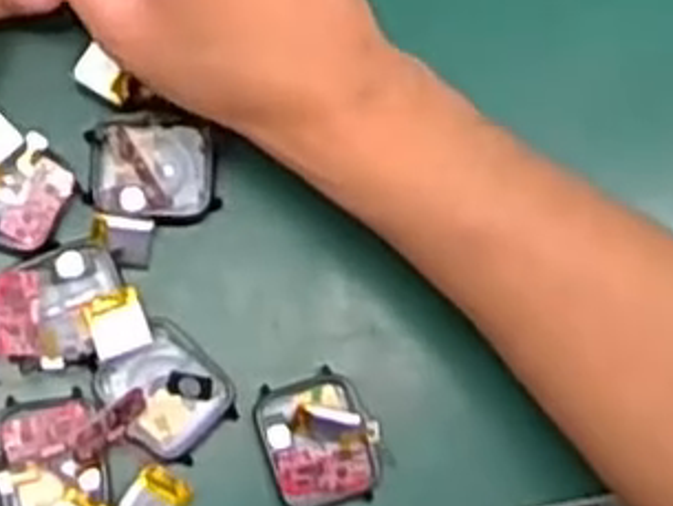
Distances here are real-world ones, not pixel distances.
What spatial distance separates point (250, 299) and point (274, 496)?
70mm

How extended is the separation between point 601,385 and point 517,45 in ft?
0.471

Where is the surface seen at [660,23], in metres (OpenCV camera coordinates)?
(0.123, -0.087, 0.537)

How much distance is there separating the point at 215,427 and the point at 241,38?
139 millimetres

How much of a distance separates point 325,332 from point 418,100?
0.094m

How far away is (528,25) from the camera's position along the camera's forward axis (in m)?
0.520

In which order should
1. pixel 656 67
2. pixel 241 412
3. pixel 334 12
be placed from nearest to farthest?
pixel 334 12 < pixel 241 412 < pixel 656 67

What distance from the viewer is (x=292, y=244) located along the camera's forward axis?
50.3cm

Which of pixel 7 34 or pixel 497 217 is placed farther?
pixel 7 34

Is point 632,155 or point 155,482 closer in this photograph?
point 155,482

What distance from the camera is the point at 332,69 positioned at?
438 mm

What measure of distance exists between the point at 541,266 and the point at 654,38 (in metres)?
0.136

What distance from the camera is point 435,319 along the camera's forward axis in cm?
50.1

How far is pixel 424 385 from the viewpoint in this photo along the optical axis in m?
0.496

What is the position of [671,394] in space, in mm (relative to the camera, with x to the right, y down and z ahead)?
(104, 44, 436)

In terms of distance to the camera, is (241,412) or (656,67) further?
(656,67)

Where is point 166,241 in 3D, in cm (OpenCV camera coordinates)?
(-6.1, -0.4, 49.2)

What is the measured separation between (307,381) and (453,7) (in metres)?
0.151

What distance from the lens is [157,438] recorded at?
0.477 m

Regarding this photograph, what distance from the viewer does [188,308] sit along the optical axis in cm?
48.7

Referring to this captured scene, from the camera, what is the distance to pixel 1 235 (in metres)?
0.474

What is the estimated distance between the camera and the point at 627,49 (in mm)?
529

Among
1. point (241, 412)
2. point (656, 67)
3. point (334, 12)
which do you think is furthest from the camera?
point (656, 67)
